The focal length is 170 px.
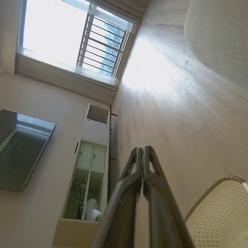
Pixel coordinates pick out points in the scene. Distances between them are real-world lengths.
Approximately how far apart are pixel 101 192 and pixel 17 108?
1838 mm

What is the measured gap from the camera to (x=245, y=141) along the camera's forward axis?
0.52 meters

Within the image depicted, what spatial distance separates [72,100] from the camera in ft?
10.66

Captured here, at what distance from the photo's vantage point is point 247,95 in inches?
21.65

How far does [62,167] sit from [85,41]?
7.873 ft

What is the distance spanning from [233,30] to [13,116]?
8.299 feet

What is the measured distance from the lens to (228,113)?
61.3 cm

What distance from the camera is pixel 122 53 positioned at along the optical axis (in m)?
3.36

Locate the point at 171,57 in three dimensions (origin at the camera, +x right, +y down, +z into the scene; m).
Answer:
(0.369, -0.516, 1.294)

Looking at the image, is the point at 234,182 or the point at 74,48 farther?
the point at 74,48

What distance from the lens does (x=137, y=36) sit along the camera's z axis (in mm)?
3008

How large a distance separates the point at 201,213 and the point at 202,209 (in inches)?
0.69

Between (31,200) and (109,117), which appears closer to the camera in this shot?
(31,200)

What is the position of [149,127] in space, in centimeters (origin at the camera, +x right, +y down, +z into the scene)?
(20.9, 3.1, 136.7)

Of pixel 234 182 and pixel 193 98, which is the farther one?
pixel 193 98

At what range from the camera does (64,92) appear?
11.219 feet

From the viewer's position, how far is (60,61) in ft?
11.21
